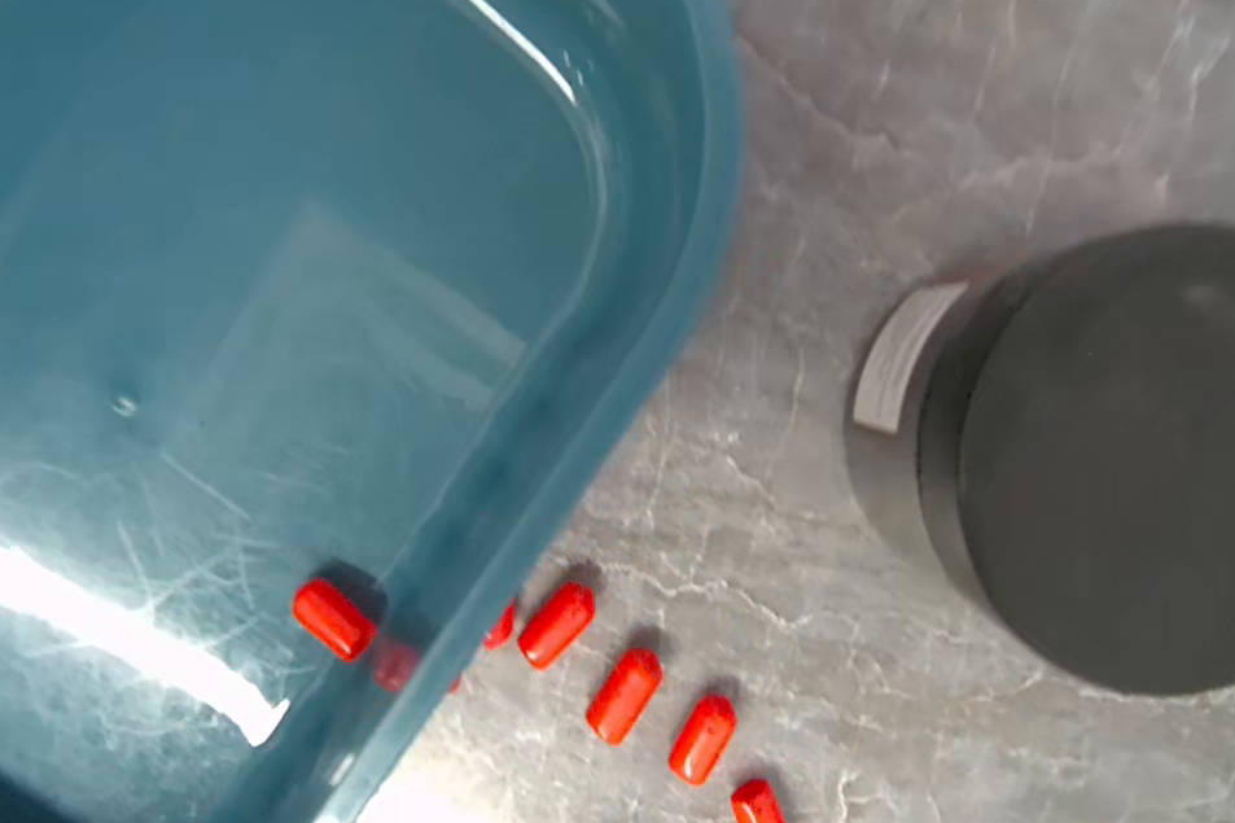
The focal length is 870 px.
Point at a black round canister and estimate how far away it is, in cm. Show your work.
Position in the image: (1168, 460)
Endpoints: (1072, 245), (1191, 695)
Apparent span = sqrt((1191 - 1072)^2 + (695 - 245)^2) = 465 px
Real span: about 6.8 cm
Distance from the camera = focal length * real span / apparent span = 870 * 6.8 / 465 = 12.7 cm
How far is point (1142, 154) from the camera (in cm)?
18.6
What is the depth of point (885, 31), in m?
0.18
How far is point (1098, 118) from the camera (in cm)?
18.5
